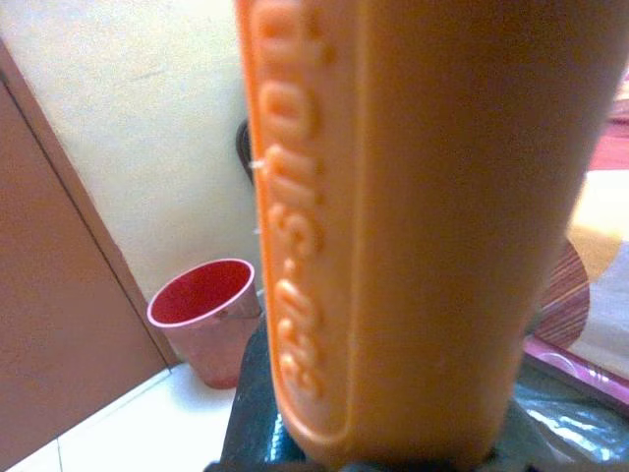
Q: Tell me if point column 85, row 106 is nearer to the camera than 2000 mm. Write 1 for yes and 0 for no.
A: 1
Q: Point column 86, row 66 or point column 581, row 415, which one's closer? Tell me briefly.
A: Point column 581, row 415, I think.
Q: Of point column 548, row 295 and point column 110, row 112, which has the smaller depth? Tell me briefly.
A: Point column 548, row 295 is the nearer one.
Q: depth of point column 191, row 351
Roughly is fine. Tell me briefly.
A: Looks like 1036 mm.
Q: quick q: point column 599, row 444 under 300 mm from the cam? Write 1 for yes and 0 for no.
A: 0
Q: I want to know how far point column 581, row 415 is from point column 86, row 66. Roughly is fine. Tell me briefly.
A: They're about 1199 mm apart.
